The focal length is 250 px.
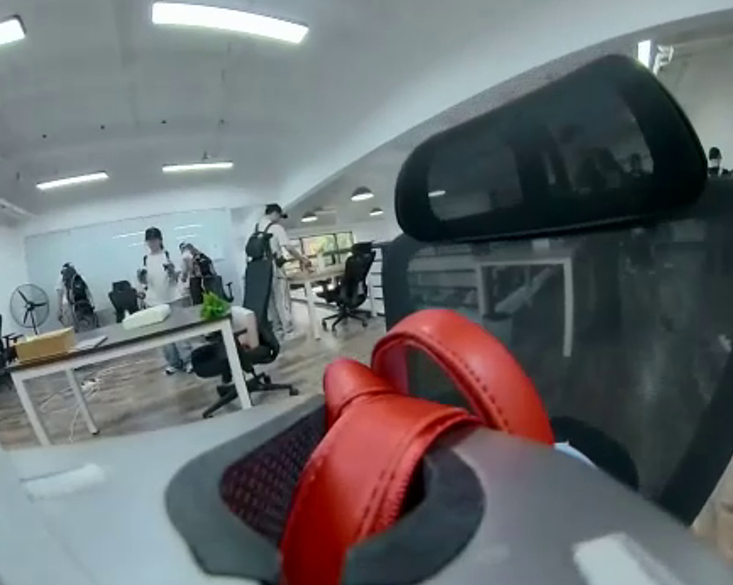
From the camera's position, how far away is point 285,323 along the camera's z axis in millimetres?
3172

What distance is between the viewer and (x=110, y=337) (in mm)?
962

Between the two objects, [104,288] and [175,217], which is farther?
[175,217]

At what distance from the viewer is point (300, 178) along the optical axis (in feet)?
14.705

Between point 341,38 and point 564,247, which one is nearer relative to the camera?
point 564,247

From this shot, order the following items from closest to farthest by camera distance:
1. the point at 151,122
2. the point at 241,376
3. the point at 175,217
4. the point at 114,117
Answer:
1. the point at 241,376
2. the point at 114,117
3. the point at 151,122
4. the point at 175,217

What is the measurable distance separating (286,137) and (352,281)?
364.8cm

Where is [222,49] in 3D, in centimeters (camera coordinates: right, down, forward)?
(-167.3, -296.1, 200.9)

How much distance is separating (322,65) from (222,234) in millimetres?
3970

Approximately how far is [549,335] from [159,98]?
480.8 centimetres

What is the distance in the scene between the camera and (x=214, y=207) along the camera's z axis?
4.778 m

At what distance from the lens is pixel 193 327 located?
3.642ft

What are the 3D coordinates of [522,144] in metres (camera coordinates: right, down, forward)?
(0.187, -0.167, 0.252)

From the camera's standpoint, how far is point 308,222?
238.97 inches

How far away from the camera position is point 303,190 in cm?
446.5

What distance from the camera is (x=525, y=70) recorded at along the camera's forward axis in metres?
1.445

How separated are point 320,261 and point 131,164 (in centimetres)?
457.7
